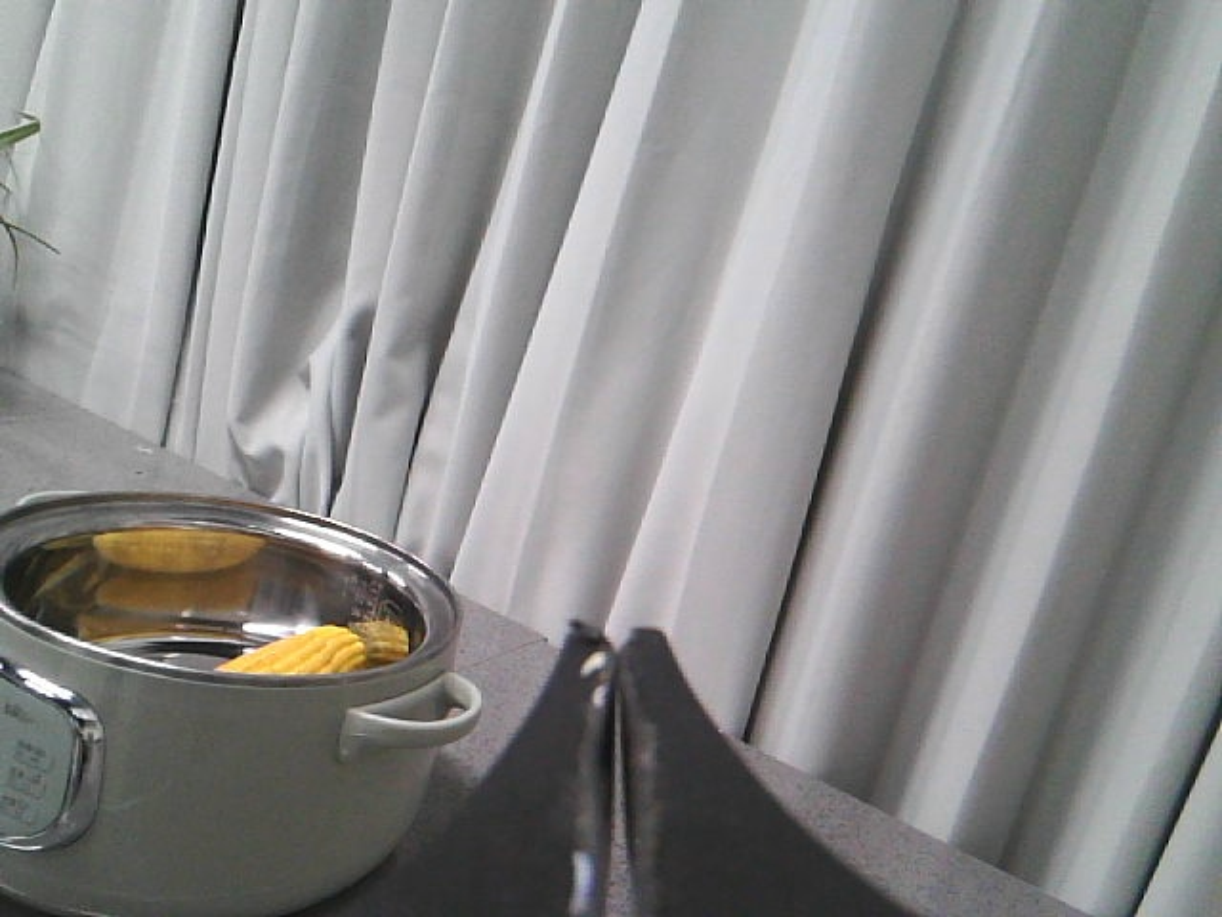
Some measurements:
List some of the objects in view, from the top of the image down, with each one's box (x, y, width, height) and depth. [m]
white curtain: [0, 0, 1222, 917], 0.752 m
white curtain: [0, 0, 53, 120], 1.201 m
green plant: [0, 113, 57, 154], 1.181 m
large metal pot: [0, 493, 479, 424], 0.375 m
yellow object: [92, 527, 171, 46], 0.559 m
yellow object: [218, 625, 147, 49], 0.541 m

